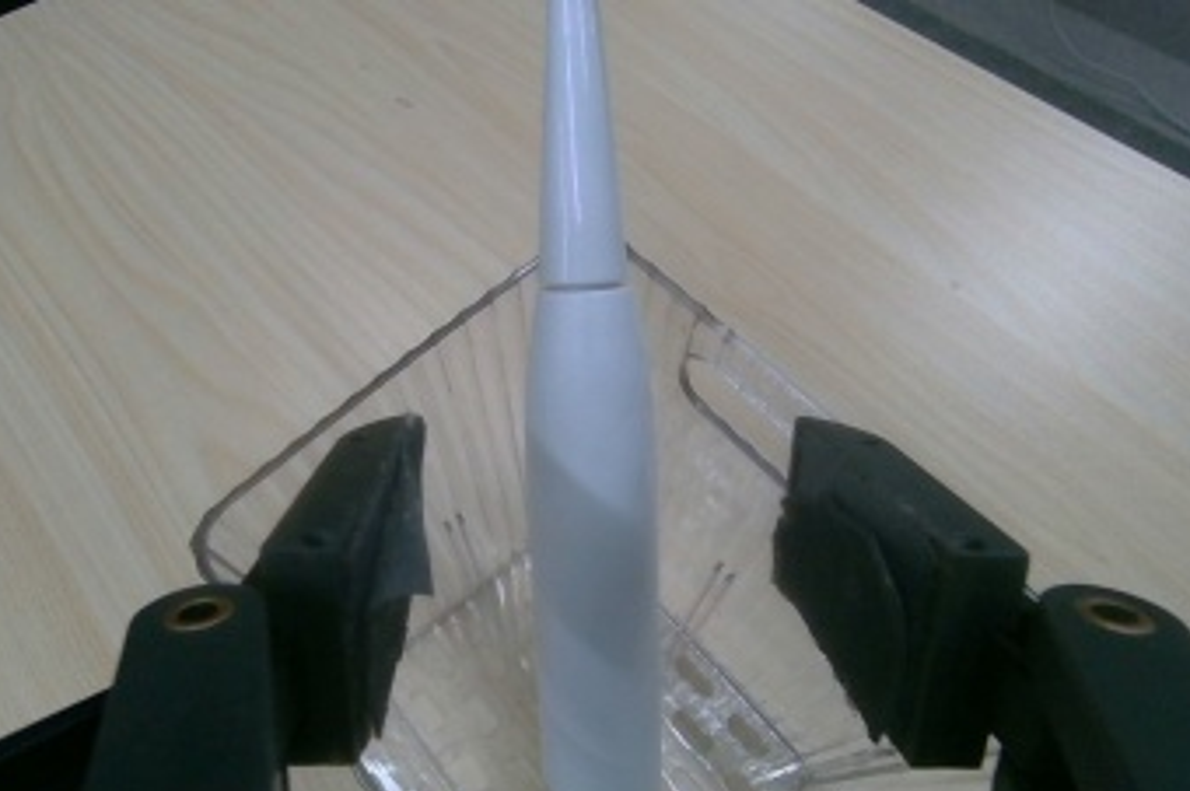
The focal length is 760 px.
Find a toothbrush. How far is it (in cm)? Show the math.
Position in the image: (589, 407)
Opposite edges: (527, 424), (653, 417)
Apparent span = √((653 - 527)² + (424 - 417)²) = 126 px
Physical span ≈ 2.1 cm
Distance = focal length · physical span / apparent span = 760 · 2.1 / 126 = 12.7 cm
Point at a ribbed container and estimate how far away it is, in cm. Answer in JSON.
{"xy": [775, 768], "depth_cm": 20.0}
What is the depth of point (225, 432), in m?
0.25
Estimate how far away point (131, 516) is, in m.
0.24
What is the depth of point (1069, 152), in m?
0.31
